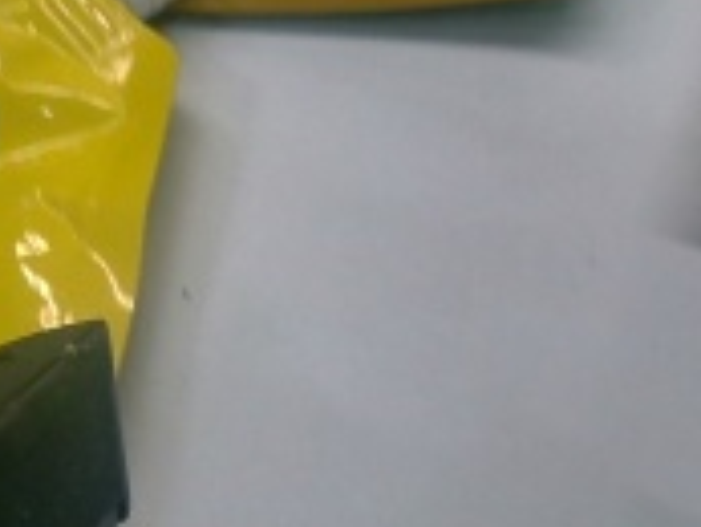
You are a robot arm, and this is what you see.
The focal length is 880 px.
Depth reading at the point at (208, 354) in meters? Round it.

0.16 m

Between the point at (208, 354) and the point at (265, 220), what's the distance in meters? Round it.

0.03 m

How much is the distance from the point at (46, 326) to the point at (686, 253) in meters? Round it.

0.11 m

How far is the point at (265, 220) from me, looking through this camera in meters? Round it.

0.17 m

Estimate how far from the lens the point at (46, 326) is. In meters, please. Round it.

0.15 m

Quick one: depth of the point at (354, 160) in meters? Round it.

0.18 m

